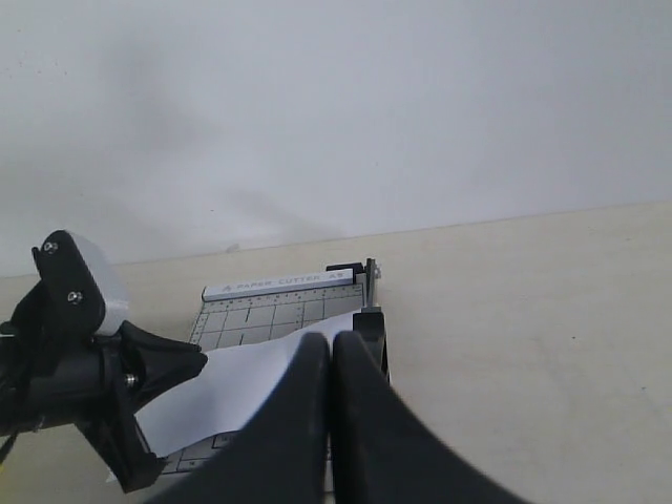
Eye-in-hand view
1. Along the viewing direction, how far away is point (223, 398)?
43.4 centimetres
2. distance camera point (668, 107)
57.5 centimetres
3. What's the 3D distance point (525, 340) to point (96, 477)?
39.1 centimetres
